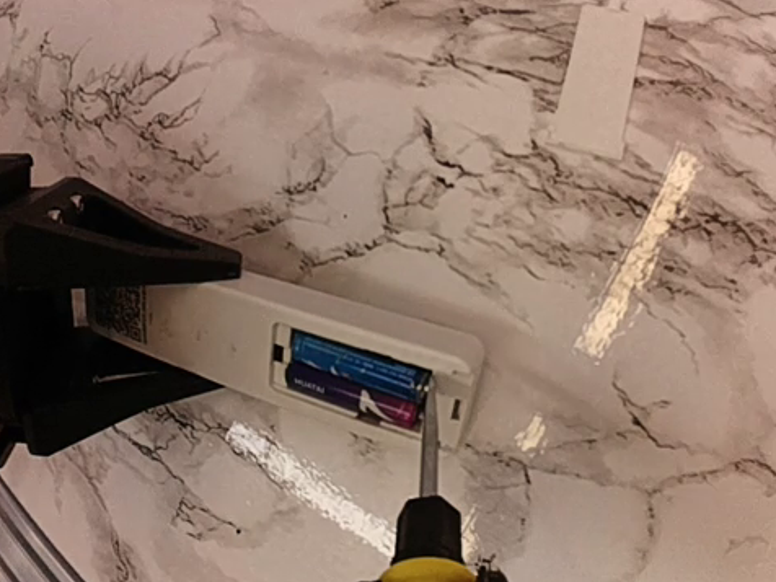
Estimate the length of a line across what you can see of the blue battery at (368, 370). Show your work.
True span ~ 4.2 cm
Edge pixels: (291, 346), (425, 388)
Span in pixels = sqrt((425 - 291)**2 + (388 - 346)**2) = 140 px
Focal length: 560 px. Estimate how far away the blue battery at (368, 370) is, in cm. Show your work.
Distance = focal length * true span / span in pixels = 560 * 4.2 / 140 = 16.8 cm
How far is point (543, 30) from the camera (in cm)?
18.6
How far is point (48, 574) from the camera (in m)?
0.22
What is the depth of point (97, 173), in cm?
23.9
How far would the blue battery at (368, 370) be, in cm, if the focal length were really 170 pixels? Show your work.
Distance = focal length * true span / span in pixels = 170 * 4.2 / 140 = 5.1 cm
